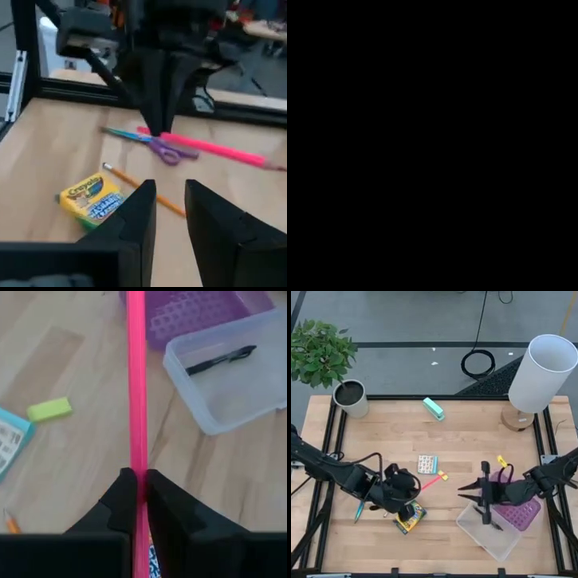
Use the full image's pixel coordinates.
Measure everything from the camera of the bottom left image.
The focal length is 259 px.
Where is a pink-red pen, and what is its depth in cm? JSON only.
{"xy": [136, 387], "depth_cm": 10.2}
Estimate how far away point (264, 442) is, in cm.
32.8
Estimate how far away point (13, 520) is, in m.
0.252
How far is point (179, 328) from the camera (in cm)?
37.5
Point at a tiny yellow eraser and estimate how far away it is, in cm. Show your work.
Location: (50, 410)
Endpoints: (27, 415), (70, 404)
Apparent span = sqrt((70 - 27)**2 + (415 - 404)**2) = 44 px
Actual span ~ 5.0 cm
Distance = focal length * actual span / apparent span = 259 * 5.0 / 44 = 29.4 cm
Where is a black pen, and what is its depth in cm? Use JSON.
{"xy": [220, 360], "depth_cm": 36.1}
